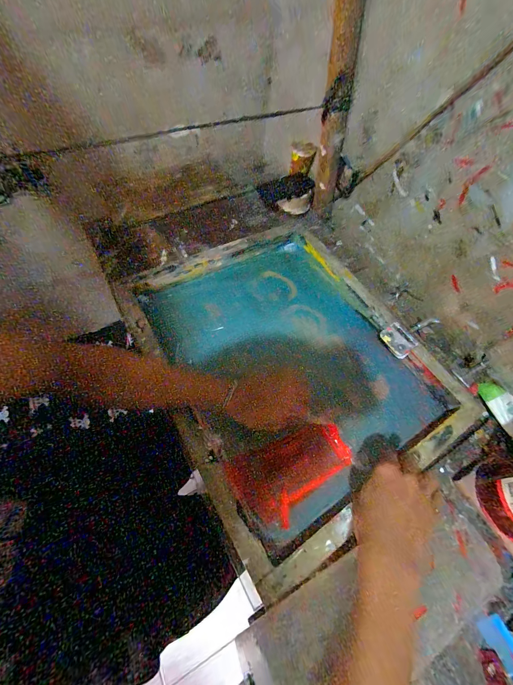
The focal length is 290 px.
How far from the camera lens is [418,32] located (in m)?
0.48

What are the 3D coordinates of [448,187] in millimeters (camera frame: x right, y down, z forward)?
(350, -281, 525)

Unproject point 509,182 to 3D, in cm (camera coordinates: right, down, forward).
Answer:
(38.9, -24.5, 44.3)

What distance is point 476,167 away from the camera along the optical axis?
475mm

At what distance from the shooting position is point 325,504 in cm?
43.0

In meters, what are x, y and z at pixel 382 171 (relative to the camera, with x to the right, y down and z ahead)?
(0.276, -0.374, 0.631)

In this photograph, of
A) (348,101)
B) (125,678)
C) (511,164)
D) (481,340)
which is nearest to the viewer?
(125,678)

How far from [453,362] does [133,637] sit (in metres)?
0.64

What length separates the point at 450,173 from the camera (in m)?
0.52

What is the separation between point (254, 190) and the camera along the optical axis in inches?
31.02

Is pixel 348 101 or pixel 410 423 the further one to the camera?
pixel 348 101

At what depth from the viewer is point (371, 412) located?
0.52 metres

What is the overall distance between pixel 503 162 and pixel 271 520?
63.7 centimetres

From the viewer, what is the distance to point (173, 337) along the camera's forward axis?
50.5 cm

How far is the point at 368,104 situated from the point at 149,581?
91.2 centimetres

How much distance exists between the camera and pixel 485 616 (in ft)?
1.24

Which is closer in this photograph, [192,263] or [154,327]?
[154,327]

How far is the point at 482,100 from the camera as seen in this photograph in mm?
431

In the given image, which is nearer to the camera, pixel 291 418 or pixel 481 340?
pixel 291 418

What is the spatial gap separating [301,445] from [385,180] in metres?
0.59

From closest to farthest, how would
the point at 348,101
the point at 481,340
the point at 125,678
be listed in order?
the point at 125,678, the point at 481,340, the point at 348,101

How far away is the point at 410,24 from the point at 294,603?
0.87 metres

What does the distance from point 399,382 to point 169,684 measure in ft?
3.21
